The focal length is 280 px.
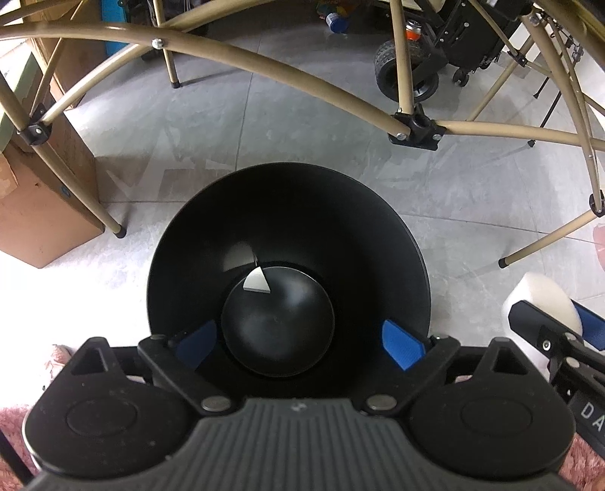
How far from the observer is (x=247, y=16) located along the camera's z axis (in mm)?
753

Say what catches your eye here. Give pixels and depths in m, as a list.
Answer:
- wheeled black cart (432,64): 0.510 m
- round black bin (340,226): 0.296 m

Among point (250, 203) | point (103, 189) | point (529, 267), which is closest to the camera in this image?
point (250, 203)

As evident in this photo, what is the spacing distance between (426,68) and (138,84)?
2.515ft

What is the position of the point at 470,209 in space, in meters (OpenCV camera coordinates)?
(0.405, -0.102, 0.580)

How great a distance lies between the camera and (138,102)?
1.882ft

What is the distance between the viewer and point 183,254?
0.228 m

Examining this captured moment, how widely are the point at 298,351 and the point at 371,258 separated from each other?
0.228 meters

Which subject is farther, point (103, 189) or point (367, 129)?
point (367, 129)

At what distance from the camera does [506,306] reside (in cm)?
13.7

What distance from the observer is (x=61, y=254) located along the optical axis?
1.401 ft

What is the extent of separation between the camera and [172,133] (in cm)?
55.0

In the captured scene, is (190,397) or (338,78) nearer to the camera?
(190,397)

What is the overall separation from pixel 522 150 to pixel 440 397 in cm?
104.5

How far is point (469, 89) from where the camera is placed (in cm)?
76.0

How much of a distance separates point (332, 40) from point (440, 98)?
39.8 cm

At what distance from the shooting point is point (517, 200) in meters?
0.618

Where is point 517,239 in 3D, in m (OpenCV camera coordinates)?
(0.567, -0.033, 0.577)
